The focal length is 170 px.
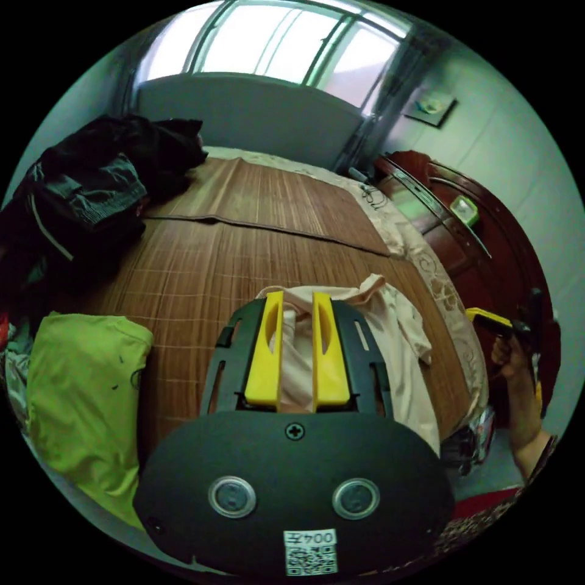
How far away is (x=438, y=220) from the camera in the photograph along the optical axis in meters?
1.532
